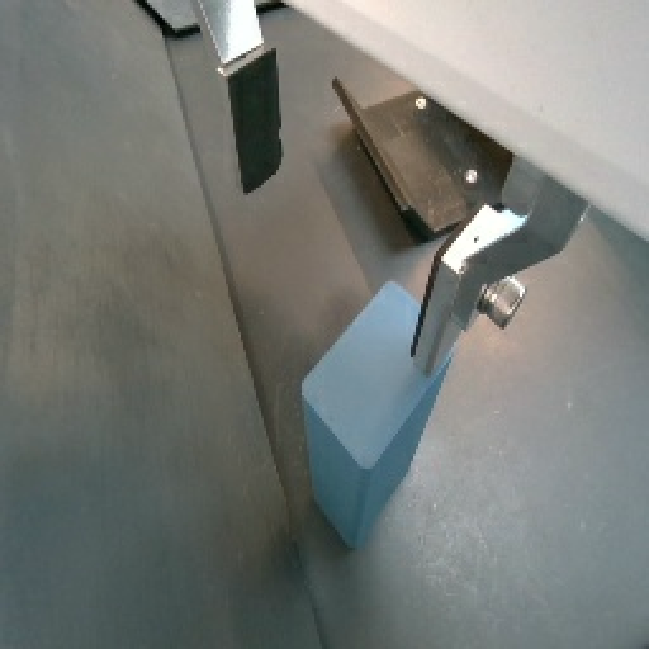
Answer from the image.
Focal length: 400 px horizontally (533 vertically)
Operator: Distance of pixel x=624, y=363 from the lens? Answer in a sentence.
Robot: The depth of pixel x=624, y=363 is 24.4 cm.
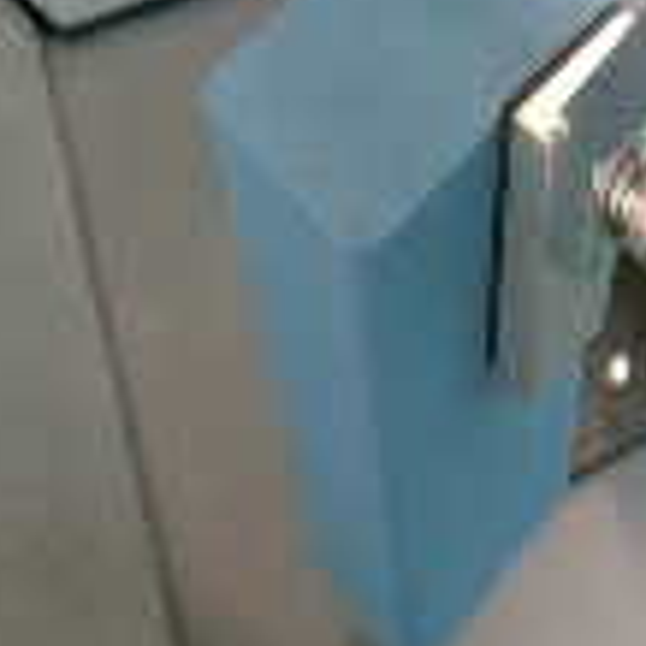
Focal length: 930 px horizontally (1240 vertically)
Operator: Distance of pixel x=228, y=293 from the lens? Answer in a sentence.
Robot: The depth of pixel x=228, y=293 is 42.6 cm.
